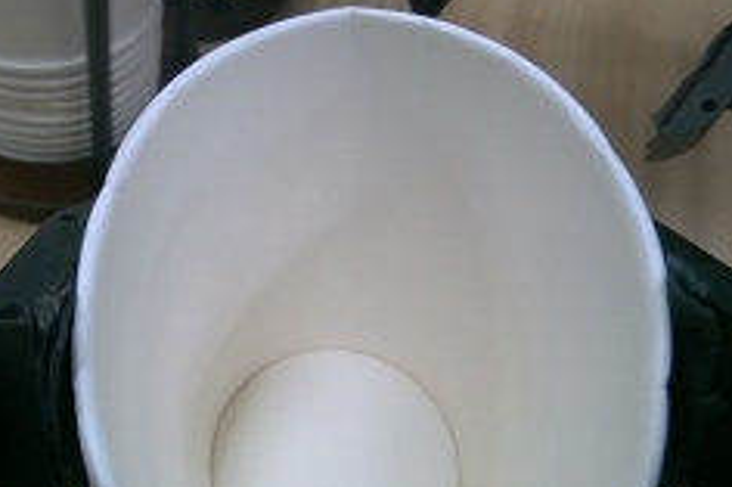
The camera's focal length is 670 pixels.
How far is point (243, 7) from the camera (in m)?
0.285
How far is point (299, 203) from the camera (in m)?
0.099
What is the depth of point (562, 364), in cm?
8.5
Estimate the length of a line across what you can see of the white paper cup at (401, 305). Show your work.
Actual size ≈ 6.2 cm
Edges: (75, 305), (665, 305)
Apparent size = 665 - 75 = 590 px
